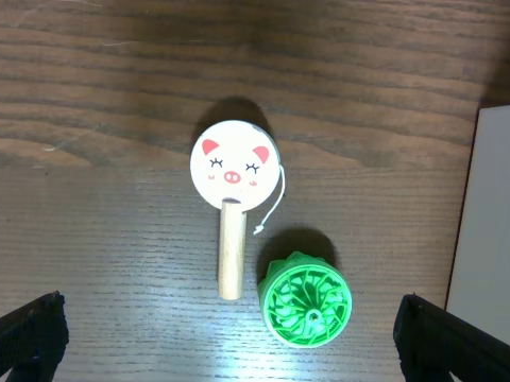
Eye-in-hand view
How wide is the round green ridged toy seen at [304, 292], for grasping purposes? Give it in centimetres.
5.1
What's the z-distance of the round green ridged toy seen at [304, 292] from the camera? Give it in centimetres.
19.0
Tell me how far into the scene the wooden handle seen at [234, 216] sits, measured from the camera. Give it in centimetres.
19.1
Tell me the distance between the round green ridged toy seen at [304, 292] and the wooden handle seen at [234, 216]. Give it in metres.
0.057
